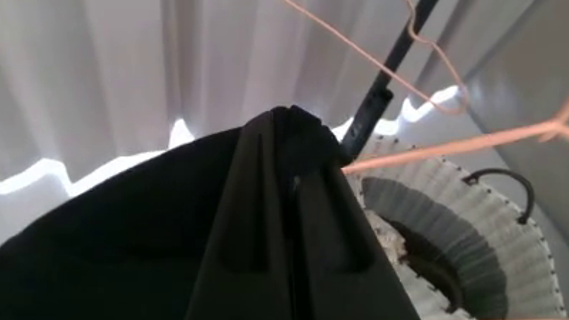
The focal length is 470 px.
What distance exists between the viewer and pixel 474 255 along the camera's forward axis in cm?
115.8

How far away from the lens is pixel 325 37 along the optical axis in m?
1.21

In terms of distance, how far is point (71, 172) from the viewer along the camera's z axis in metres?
1.24

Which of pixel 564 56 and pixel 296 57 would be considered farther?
pixel 564 56

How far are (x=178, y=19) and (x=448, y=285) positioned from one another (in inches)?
36.66

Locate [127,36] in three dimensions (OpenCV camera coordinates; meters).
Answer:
(-0.350, -0.276, 0.991)

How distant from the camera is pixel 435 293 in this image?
85.9cm

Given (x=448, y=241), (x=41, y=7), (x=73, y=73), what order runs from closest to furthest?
(x=41, y=7)
(x=73, y=73)
(x=448, y=241)

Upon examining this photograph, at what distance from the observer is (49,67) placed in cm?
98.4

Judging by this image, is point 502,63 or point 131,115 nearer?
point 131,115

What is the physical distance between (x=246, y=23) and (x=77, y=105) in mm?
465

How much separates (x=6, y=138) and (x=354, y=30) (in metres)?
0.95

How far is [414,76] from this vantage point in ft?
4.87

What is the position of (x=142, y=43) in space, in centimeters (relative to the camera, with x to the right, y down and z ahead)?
(-32.4, -26.7, 102.3)

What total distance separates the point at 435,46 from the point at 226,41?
0.62m

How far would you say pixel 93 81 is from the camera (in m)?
1.06

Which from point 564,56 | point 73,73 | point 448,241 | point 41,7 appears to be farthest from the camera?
point 564,56

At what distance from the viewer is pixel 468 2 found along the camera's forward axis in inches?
53.00

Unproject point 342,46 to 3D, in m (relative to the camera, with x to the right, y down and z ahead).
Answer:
(0.152, -0.306, 1.254)

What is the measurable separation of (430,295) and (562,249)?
89.2 centimetres

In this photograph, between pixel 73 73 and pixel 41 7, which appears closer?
pixel 41 7

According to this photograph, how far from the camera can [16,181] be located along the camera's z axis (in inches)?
48.38

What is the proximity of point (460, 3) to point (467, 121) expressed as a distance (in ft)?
1.79
